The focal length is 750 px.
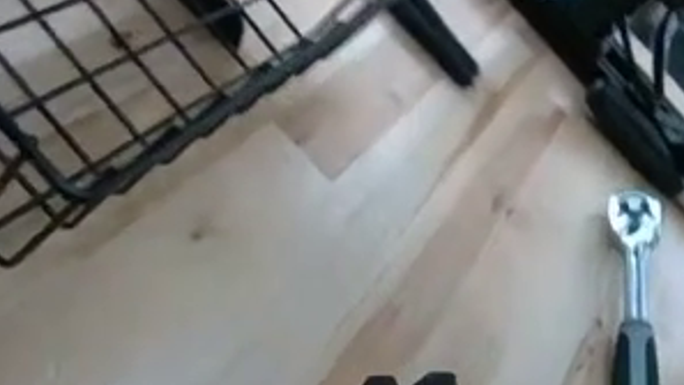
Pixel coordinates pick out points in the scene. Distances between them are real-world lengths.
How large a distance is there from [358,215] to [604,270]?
0.683ft

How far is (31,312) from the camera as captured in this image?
25.6 cm

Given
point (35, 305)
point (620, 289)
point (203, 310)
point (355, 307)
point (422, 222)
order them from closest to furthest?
point (35, 305) < point (203, 310) < point (355, 307) < point (422, 222) < point (620, 289)

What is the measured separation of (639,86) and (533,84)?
123mm

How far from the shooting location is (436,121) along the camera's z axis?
0.476m

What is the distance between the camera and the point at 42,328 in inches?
10.07

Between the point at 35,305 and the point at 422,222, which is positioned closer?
the point at 35,305

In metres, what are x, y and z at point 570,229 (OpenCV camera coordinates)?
(0.153, 0.026, 0.503)

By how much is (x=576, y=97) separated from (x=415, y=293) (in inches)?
12.17

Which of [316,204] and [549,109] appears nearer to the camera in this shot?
[316,204]

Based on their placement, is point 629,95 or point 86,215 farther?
point 629,95

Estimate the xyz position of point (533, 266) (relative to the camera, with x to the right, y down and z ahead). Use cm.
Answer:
(11.6, 4.5, 45.4)

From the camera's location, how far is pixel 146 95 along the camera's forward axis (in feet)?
1.129

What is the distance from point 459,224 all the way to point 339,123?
0.294 ft

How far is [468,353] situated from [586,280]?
5.60 inches

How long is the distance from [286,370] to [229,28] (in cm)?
18.8

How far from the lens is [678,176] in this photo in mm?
611

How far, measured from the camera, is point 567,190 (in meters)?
0.528

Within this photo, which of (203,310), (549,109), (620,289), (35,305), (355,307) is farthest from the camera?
(549,109)

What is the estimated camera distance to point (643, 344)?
0.438 m

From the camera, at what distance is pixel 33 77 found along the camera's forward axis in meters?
0.312

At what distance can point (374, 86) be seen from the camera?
1.498 ft

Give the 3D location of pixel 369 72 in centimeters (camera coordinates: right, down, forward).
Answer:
(1.6, -7.0, 46.1)
